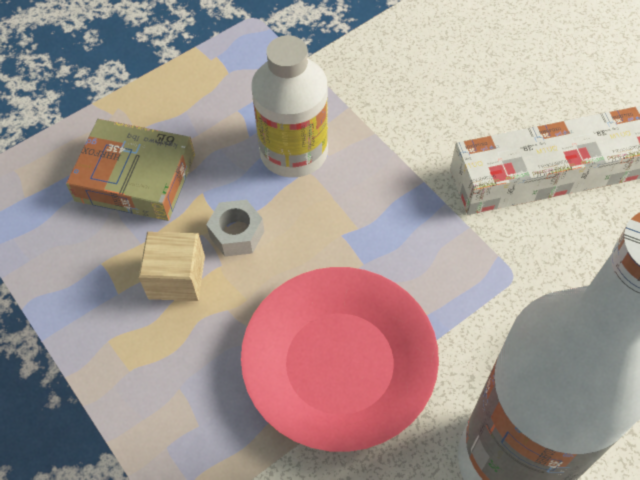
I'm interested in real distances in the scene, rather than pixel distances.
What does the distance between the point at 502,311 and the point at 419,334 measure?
0.240ft

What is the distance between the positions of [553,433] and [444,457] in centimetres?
17.9

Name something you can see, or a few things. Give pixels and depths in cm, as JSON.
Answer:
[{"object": "plate", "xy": [340, 359], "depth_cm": 60.2}, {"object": "block", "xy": [172, 266], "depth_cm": 60.3}]

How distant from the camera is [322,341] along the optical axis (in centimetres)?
60.9

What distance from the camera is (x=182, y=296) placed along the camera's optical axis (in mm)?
624

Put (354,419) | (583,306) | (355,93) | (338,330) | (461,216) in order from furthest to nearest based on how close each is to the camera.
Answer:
(355,93) → (461,216) → (338,330) → (354,419) → (583,306)

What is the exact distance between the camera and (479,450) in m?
0.500

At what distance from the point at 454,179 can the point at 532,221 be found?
7.2 centimetres

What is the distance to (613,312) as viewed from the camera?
1.099 ft

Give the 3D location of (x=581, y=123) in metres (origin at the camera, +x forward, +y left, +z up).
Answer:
(0.665, -0.212, 0.095)

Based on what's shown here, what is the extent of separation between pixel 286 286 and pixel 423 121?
20.8 centimetres

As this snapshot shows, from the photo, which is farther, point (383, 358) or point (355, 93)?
point (355, 93)

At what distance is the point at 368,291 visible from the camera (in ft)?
2.027

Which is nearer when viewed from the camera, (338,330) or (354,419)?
(354,419)

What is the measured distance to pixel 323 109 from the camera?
2.088 ft

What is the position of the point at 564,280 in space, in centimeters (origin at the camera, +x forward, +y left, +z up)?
(63.7, -19.0, -3.2)

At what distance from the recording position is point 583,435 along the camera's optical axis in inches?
15.45

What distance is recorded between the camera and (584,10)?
0.781 meters
